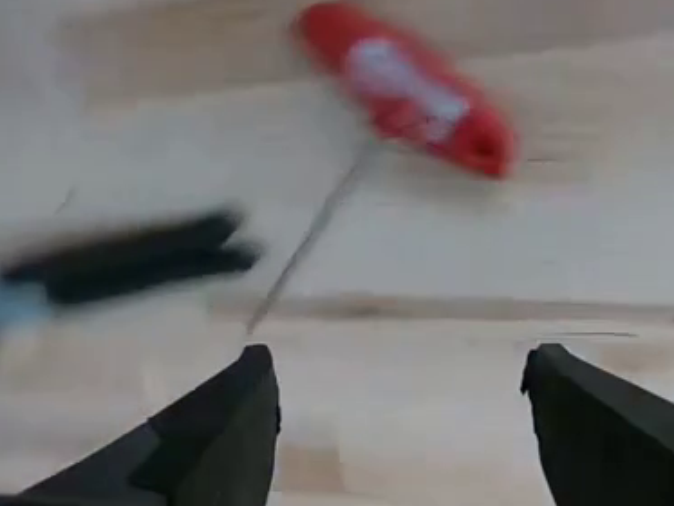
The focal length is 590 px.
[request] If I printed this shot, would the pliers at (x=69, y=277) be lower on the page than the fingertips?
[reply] No.
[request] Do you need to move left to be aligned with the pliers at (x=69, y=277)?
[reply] Yes.
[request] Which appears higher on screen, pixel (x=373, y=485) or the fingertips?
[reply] The fingertips.
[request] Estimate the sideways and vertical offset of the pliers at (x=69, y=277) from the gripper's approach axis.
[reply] 12.5 cm left, then 3.0 cm down.
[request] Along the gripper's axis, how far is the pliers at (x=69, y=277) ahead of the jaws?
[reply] 12.4 cm.
